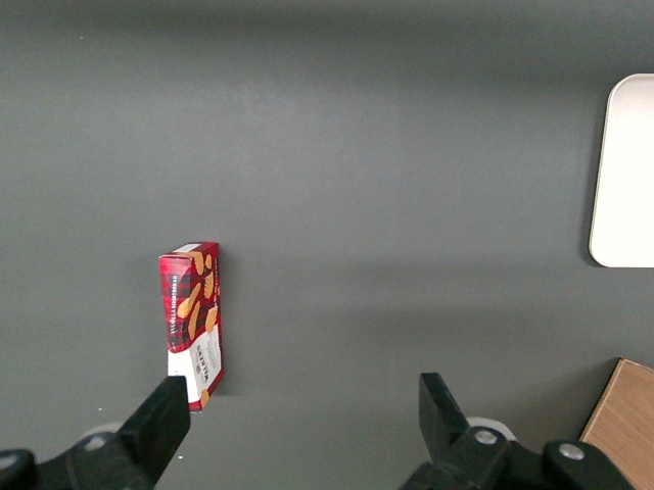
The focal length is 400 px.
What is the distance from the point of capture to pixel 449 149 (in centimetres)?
52.6

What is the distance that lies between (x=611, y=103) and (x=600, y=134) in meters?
0.04

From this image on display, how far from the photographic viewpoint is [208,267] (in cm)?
51.2

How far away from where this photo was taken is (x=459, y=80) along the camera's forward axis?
1.679 ft

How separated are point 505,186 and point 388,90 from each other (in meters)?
0.20

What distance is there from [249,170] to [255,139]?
0.138 ft

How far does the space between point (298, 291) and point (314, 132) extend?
21.7cm

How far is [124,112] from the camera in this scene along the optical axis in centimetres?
51.5

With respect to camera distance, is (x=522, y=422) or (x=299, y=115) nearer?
(x=299, y=115)

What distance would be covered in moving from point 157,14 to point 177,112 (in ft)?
0.40

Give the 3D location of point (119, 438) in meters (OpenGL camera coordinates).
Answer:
(-0.053, -0.048, -0.100)

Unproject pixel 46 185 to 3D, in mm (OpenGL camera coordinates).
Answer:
(-380, 87, -527)

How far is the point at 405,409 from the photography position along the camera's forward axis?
0.60 metres

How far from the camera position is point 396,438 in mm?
599

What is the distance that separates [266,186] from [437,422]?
1.487ft

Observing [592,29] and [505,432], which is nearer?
[592,29]

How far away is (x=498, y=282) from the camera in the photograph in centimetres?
55.7

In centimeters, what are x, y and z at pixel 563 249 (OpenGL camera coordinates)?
(32.7, 0.1, -55.2)

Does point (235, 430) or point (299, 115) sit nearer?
point (299, 115)

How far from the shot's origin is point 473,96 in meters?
0.52

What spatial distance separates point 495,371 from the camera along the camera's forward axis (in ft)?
1.90
